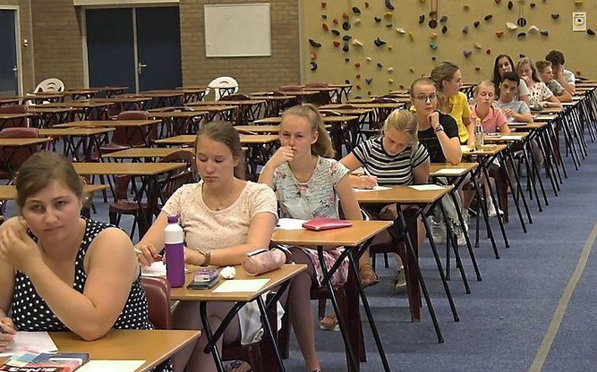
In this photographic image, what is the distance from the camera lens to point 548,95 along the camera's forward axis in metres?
11.9

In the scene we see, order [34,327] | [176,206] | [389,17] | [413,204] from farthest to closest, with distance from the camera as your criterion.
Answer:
[389,17]
[413,204]
[176,206]
[34,327]

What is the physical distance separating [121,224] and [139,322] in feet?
21.2

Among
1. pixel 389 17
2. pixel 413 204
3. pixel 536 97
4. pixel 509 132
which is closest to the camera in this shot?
pixel 413 204

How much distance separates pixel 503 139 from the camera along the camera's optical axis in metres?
8.42

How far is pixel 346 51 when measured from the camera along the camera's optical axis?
18534 mm

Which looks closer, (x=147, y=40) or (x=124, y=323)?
(x=124, y=323)

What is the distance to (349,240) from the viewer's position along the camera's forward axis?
4368 millimetres

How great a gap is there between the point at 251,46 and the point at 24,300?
16.1 meters

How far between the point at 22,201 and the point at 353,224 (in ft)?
6.39

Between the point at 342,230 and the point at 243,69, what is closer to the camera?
the point at 342,230

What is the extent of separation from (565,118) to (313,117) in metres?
8.00

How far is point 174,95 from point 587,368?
12.7 m

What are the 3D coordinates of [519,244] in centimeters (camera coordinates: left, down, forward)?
(-155, 41, 784)

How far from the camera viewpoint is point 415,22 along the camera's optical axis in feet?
59.5

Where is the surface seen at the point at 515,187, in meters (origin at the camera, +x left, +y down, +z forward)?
(-2.01, 0.01, 10.37)

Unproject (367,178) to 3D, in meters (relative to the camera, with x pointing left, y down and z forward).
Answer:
(-0.36, -0.04, 5.90)

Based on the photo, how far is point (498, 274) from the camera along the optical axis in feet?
22.6

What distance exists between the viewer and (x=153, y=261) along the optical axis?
158 inches

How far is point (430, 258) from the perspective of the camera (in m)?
7.29

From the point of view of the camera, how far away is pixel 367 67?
18474mm

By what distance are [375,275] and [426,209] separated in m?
0.52

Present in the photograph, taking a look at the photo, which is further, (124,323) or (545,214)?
(545,214)
